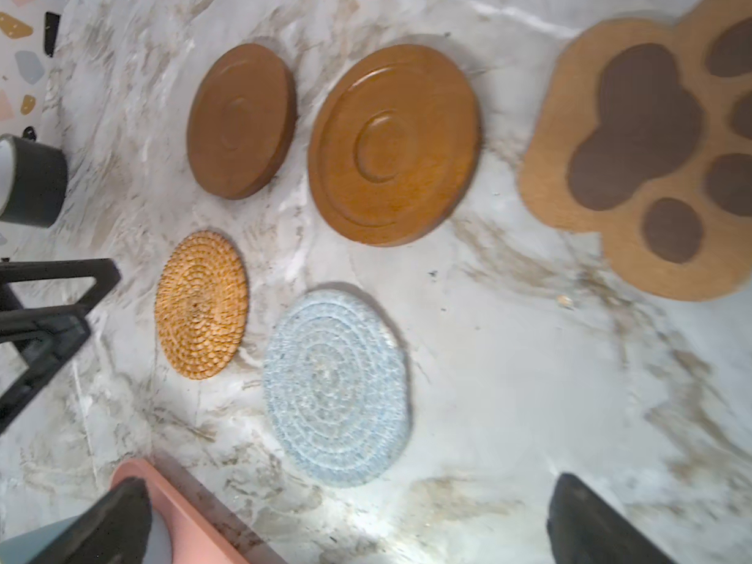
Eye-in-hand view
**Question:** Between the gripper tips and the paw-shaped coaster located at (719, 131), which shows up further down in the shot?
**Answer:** The gripper tips are further down in the shot.

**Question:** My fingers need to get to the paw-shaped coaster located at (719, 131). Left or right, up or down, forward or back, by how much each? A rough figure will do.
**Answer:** The fingertips need to go 15 centimeters to the right, 6 centimeters up and 10 centimeters forward.

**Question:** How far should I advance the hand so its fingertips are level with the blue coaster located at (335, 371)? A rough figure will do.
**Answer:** Around 13 centimeters forward.

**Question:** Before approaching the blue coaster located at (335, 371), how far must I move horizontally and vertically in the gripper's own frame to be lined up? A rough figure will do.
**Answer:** To line the gripper up with the blue coaster located at (335, 371) in its own frame, it should move 1 centimeter to the left and 8 centimeters down.

